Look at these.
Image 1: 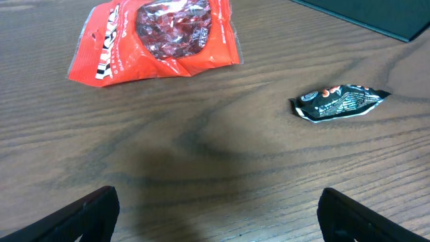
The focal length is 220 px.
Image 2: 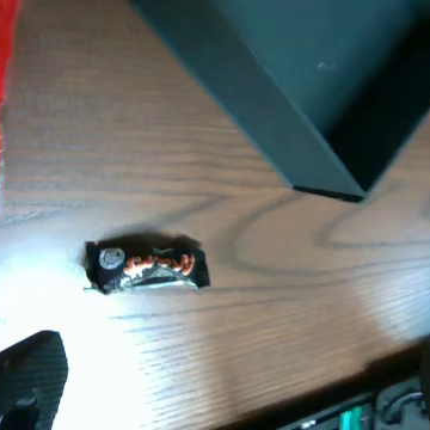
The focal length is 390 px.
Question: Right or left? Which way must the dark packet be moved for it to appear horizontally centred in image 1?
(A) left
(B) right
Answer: A

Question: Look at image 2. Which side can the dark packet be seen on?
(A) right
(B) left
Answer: B

